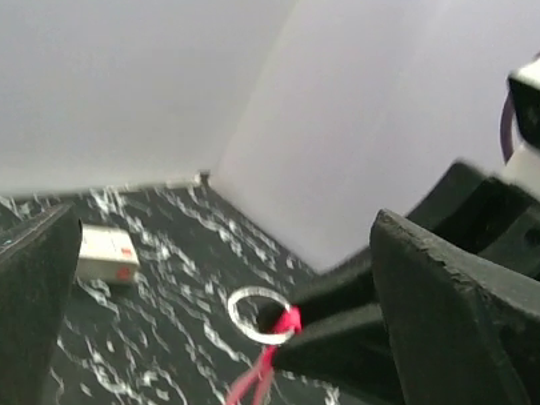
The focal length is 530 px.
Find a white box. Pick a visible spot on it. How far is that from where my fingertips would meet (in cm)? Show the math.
Where the fingertips would meet: at (221, 223), depth ≈ 14.9 cm
White box: at (108, 253), depth ≈ 56.8 cm
Forward = object depth − fingertip depth = 56.8 − 14.9 = 41.9 cm
Right of the fingertips ≈ -12.7 cm
Down from the fingertips ≈ 8.7 cm
Distance = √(forward² + right² + down²) = √(41.9² + (-12.7)² + 8.7²) = 44.6 cm
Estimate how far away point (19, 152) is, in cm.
66.7
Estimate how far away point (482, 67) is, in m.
0.723
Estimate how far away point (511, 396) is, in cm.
7.5
